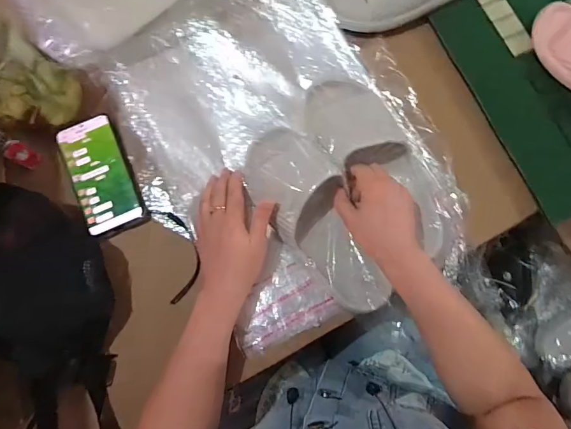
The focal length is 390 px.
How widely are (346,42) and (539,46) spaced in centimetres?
27.7

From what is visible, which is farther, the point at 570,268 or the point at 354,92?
the point at 570,268

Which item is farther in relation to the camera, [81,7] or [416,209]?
[81,7]

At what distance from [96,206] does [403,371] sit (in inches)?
18.81

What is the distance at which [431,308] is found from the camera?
0.42 metres

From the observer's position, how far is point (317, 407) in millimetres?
400

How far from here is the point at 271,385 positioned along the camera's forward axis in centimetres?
58.2

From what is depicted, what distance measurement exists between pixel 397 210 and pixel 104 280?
35.7 cm

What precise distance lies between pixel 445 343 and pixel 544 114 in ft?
1.22

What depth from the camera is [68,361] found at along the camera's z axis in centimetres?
47.4

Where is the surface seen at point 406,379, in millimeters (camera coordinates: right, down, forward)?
(174, 237, 547)

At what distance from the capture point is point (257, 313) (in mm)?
484

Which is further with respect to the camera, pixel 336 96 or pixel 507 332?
pixel 507 332

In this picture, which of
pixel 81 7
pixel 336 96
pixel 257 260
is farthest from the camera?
pixel 81 7

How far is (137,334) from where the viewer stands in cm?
50.8

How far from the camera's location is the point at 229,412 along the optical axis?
0.59 m

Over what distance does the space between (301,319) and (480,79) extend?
1.502 feet

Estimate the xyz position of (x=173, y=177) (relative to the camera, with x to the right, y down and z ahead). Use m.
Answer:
(-0.146, -0.049, 0.529)

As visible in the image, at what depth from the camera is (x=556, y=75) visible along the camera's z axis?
52.8cm

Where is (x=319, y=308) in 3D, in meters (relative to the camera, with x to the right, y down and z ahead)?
(0.044, 0.119, 0.490)

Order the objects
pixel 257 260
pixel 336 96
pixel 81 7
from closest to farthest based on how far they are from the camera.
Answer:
pixel 257 260 < pixel 336 96 < pixel 81 7

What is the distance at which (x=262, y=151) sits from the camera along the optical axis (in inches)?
20.28

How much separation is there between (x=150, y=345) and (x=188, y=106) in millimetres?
319
